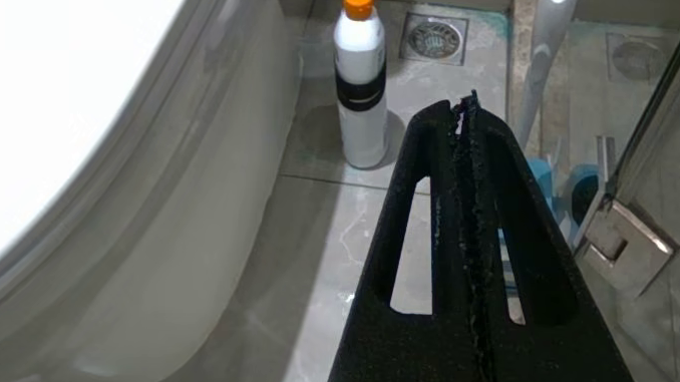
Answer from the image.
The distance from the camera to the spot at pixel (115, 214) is 422 mm.
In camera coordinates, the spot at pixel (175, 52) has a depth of 438 mm.
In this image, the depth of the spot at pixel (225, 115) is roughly 630 mm.
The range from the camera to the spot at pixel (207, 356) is 762 mm.
